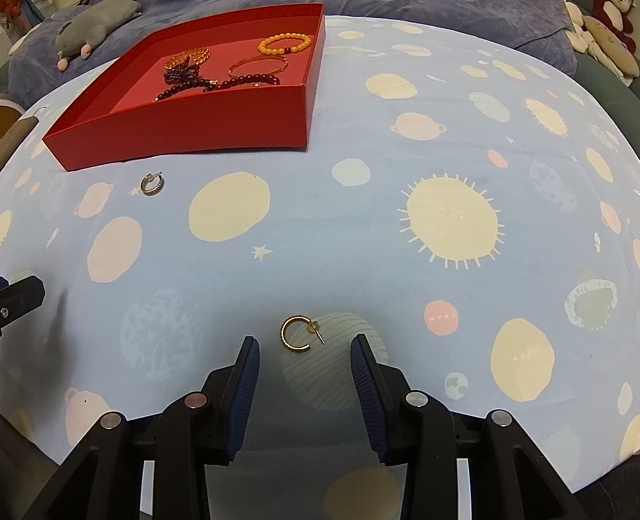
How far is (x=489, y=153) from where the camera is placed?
0.620 ft

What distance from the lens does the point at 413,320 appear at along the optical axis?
0.136 metres

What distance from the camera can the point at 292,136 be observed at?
6.95 inches

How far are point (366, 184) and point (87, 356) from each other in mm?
200

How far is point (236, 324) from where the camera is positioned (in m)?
0.136

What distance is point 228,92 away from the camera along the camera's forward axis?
144 mm

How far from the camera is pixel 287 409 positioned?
118 millimetres

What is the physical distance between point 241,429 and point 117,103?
0.363m

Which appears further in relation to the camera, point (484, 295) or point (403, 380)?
point (484, 295)

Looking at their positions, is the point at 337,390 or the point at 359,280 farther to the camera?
the point at 359,280

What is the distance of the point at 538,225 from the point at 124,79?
1.449 ft

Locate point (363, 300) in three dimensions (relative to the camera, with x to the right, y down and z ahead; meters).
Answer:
(0.021, 0.020, 0.141)

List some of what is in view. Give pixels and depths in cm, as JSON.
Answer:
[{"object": "space cloth", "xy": [349, 238], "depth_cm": 15.8}, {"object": "tiny gold earring", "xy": [296, 333], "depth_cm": 13.4}]

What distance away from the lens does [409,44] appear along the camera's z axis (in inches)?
11.19

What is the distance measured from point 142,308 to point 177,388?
5.0 centimetres

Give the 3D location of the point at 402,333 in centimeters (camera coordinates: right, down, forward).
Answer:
(4.0, 3.5, 13.3)

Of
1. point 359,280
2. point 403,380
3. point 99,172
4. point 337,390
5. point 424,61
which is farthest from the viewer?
point 424,61

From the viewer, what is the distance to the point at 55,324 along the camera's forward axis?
133 millimetres
